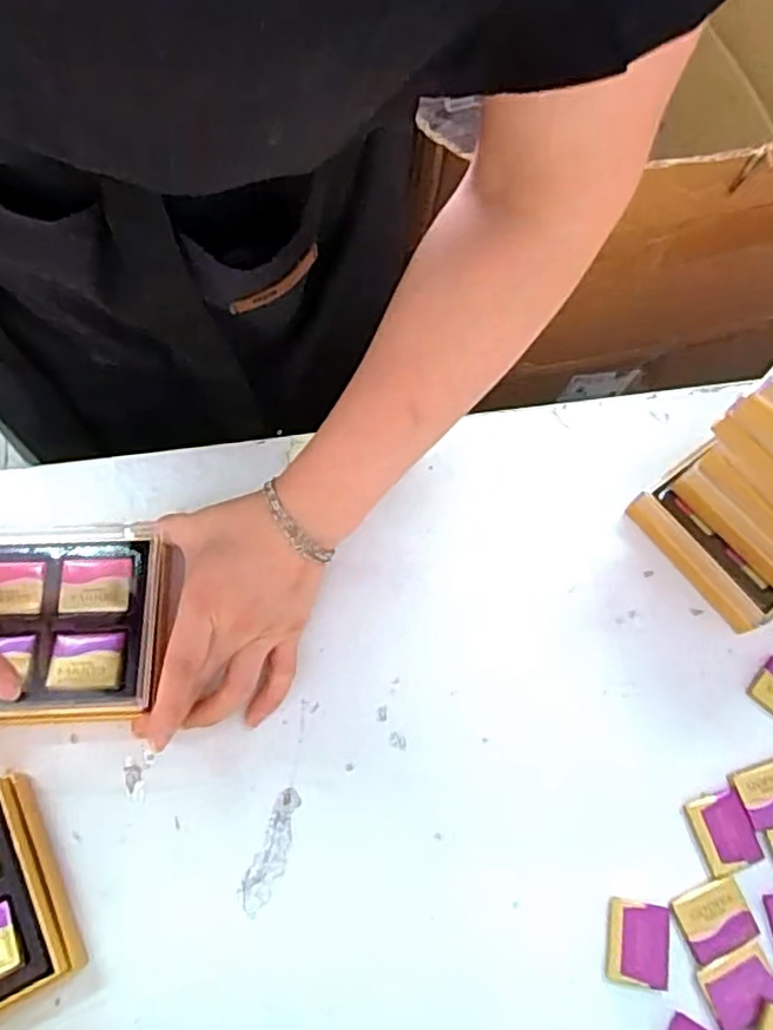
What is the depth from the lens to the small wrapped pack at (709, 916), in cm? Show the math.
Opposite edges: (696, 887), (729, 953)
Actual size parallel to the image plane ≈ 3.9 cm
Size in pixels = √((729 − 696)² + (953 − 887)²) = 74 px
Focal length ≈ 710 px
Distance from the camera = focal length × actual size / size in pixels = 710 × 3.9 / 74 = 37.4 cm
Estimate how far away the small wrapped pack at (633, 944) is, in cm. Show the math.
Opposite edges: (637, 902), (637, 987)
Actual size parallel to the image plane ≈ 4.5 cm
Size in pixels = 987 − 902 = 85 px
Distance from the camera = focal length × actual size / size in pixels = 710 × 4.5 / 85 = 37.6 cm
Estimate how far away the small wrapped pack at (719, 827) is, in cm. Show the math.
Opposite edges: (706, 793), (739, 870)
Actual size parallel to the image plane ≈ 4.7 cm
Size in pixels = √((739 − 706)² + (870 − 793)²) = 84 px
Distance from the camera = focal length × actual size / size in pixels = 710 × 4.7 / 84 = 39.7 cm
